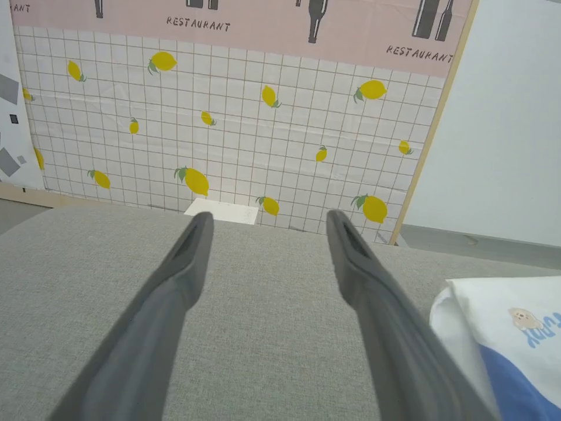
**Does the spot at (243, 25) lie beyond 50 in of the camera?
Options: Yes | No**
No

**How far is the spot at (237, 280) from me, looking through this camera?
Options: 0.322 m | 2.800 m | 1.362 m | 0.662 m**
0.322 m

